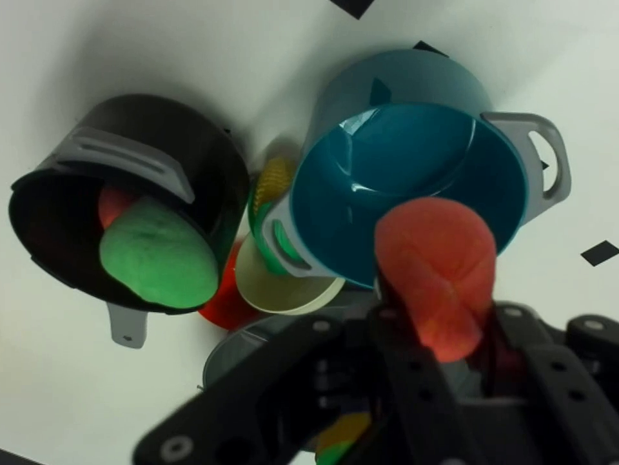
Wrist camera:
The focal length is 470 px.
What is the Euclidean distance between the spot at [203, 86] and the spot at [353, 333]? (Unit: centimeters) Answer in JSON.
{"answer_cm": 21.2}
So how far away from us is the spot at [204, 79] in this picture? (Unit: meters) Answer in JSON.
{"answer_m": 0.285}
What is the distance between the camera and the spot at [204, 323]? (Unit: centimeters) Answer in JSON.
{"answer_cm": 43.8}
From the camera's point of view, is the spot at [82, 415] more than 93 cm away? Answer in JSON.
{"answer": false}
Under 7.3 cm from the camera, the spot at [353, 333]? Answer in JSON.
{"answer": false}
